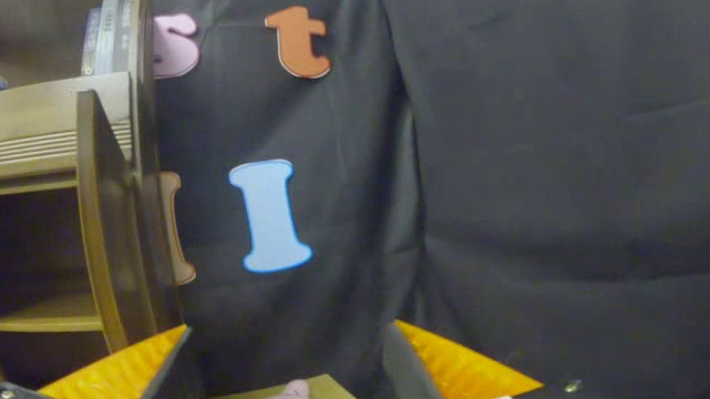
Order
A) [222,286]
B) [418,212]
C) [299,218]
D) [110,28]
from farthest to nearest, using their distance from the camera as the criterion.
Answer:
1. [418,212]
2. [299,218]
3. [222,286]
4. [110,28]

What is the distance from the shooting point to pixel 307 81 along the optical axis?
898mm

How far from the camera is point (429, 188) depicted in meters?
0.910

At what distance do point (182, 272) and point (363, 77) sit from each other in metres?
0.748

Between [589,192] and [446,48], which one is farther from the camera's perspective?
[446,48]

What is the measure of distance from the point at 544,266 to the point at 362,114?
24.19 inches

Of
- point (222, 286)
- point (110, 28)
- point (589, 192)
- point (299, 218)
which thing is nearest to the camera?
point (110, 28)

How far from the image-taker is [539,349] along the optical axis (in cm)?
60.4

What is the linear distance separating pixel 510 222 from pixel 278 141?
1.867 ft

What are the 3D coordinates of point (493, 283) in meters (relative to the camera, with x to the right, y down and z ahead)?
(0.312, 0.207, 0.727)

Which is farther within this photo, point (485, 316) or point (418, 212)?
point (418, 212)

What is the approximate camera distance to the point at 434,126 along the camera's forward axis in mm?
894

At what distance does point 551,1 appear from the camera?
0.572 m

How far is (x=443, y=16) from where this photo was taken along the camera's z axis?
2.768 ft

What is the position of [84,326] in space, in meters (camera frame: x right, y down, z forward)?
(-0.342, 0.200, 0.339)

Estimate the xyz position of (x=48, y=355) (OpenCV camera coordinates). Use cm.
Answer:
(-68.1, 43.8, 51.7)

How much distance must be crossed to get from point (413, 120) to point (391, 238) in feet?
1.223

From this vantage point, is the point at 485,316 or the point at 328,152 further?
the point at 328,152

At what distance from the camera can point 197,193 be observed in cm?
71.3

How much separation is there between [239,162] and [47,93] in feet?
1.614

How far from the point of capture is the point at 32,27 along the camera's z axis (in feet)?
1.594

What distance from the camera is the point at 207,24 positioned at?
79.7cm

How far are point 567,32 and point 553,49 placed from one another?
5.6cm
